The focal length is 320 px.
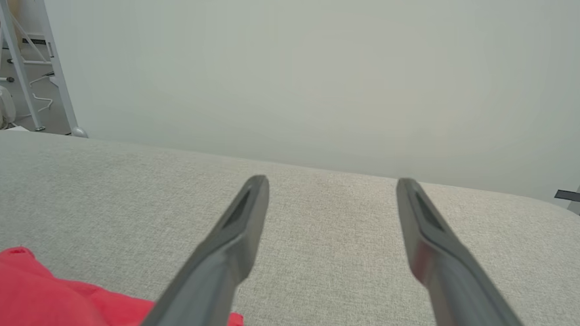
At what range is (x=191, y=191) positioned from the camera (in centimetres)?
38.5

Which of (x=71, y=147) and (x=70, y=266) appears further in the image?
(x=71, y=147)

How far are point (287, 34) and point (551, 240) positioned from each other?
0.492 m

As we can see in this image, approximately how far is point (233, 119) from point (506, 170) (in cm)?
54.2

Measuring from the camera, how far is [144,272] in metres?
0.280

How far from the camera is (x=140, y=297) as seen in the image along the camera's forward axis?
0.260m

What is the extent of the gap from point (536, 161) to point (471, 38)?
0.259 meters

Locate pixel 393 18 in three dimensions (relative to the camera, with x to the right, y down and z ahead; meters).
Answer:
(0.167, -0.233, 0.501)

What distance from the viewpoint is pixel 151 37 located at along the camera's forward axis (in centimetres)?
64.6

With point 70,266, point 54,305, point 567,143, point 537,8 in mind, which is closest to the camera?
point 54,305

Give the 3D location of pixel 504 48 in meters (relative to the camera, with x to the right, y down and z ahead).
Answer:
(0.338, -0.182, 0.473)

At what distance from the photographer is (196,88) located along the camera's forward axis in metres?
0.672

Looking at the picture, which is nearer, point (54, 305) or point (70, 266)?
point (54, 305)

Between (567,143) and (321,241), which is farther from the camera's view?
(567,143)

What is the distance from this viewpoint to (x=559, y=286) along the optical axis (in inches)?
11.21

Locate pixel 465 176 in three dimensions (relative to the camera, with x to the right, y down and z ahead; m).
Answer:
(0.337, 0.026, 0.593)

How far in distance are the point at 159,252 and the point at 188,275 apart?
25.3cm

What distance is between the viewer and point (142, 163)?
1.464 feet

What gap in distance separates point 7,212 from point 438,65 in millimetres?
600

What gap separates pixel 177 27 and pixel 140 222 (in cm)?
42.9

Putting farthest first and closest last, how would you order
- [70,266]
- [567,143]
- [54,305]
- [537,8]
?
[567,143]
[537,8]
[70,266]
[54,305]

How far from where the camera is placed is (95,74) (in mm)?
730

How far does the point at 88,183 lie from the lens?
0.397 meters
